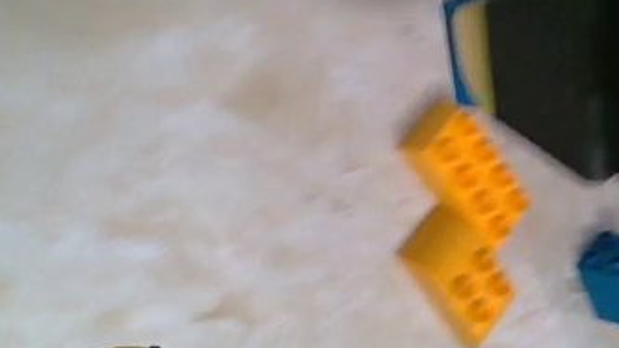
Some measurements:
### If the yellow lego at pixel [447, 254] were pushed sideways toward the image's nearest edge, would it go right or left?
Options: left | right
right

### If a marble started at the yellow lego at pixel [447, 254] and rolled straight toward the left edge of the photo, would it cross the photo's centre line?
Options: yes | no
yes

